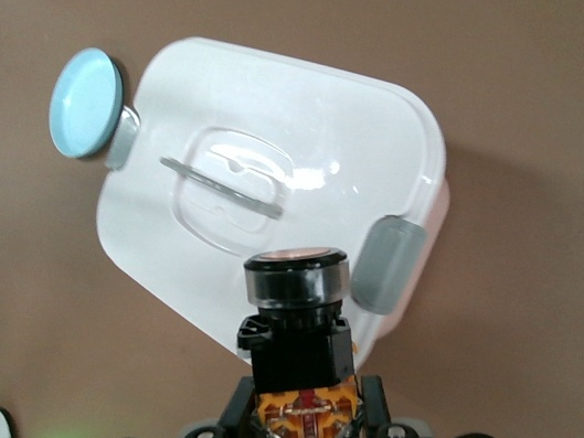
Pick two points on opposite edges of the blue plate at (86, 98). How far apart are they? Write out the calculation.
Real size ≈ 18.4 cm
Opposite edges: (86, 49), (86, 155)
Apparent size = 155 - 49 = 106 px
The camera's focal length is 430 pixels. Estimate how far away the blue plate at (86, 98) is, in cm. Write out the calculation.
Depth = focal length · real size / apparent size = 430 · 18.4 / 106 = 74.6 cm
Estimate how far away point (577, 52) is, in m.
0.384
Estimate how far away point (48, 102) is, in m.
0.793
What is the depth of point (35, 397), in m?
0.718
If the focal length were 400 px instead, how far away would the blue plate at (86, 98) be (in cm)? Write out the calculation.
Depth = focal length · real size / apparent size = 400 · 18.4 / 106 = 69.4 cm
